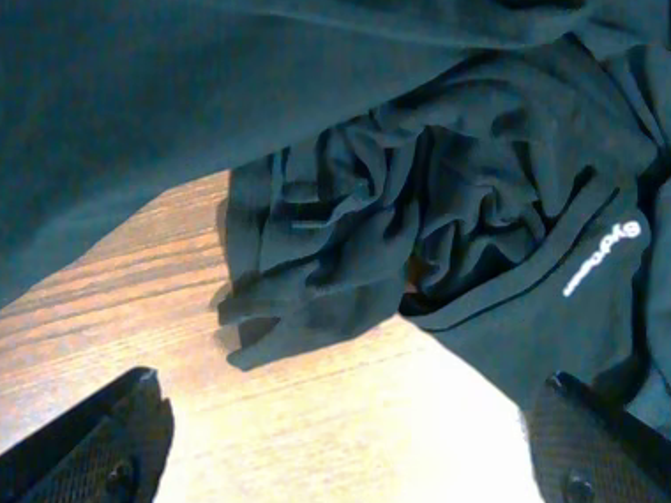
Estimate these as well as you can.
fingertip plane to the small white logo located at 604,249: 17.5 cm
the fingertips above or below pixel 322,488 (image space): above
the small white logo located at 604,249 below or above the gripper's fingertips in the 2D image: above
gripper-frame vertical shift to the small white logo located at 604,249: 7.3 cm down
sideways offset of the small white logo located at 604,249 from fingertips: 12.5 cm right
